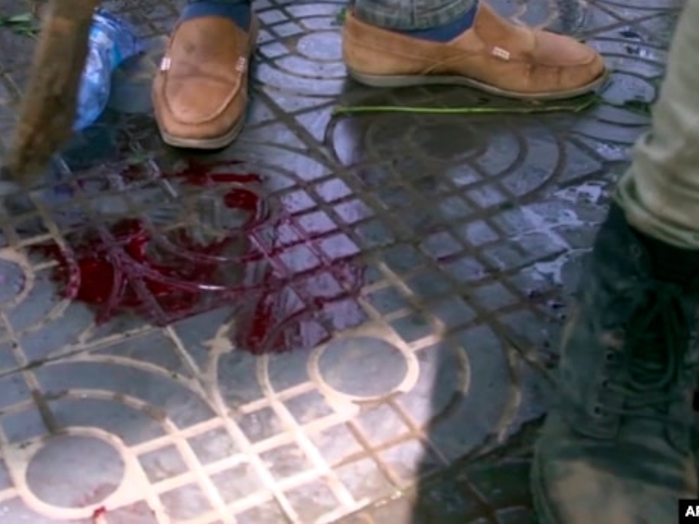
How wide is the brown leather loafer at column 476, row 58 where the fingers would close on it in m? 0.09
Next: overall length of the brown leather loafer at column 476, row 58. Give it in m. 0.28
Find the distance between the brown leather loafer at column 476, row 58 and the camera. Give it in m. 1.91
